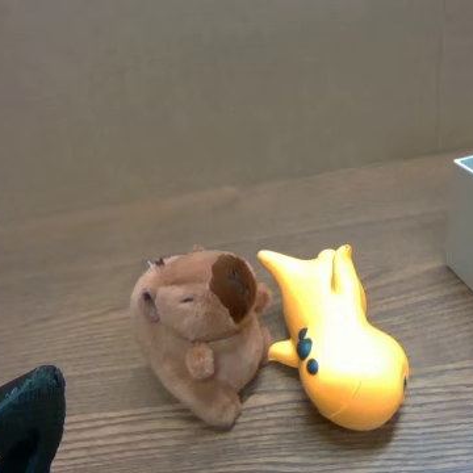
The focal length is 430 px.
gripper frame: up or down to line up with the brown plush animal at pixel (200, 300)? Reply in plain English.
In the tool frame, pointing straight at the brown plush animal at pixel (200, 300) requires the gripper to move down.
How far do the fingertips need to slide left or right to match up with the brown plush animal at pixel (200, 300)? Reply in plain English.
In the left-right direction, the brown plush animal is displaced from the claw by 4.5 cm left.
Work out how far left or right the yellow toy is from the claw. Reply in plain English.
The lateral shift required before the jaws line up with the yellow toy is 3.8 cm right.
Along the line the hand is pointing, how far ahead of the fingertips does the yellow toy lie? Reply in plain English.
The axial distance from the jaws to the yellow toy is 11.5 cm.
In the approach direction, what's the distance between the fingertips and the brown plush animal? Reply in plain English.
The forward offset of the brown plush animal from the gripper's fingertips along the gripper's axis is 13.4 cm.
